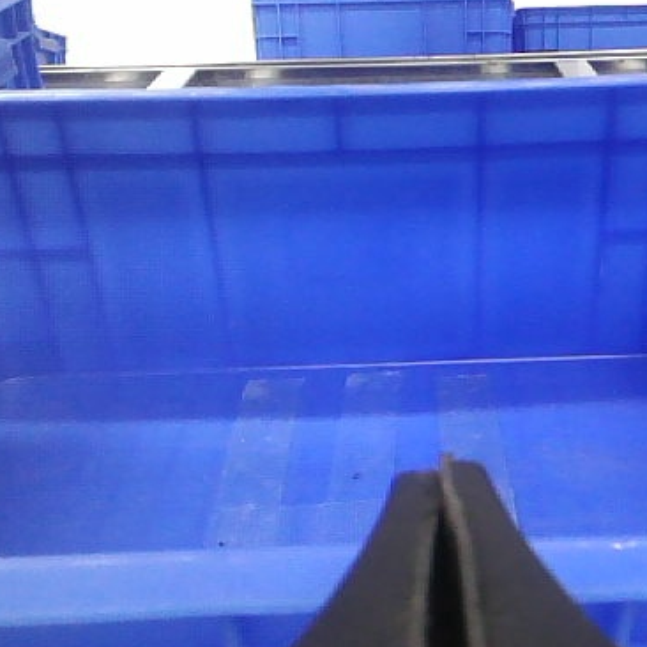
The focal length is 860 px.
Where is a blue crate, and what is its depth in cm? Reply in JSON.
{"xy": [333, 18], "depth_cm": 108.6}
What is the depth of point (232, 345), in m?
0.460
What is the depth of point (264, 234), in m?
0.430
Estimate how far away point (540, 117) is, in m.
0.407
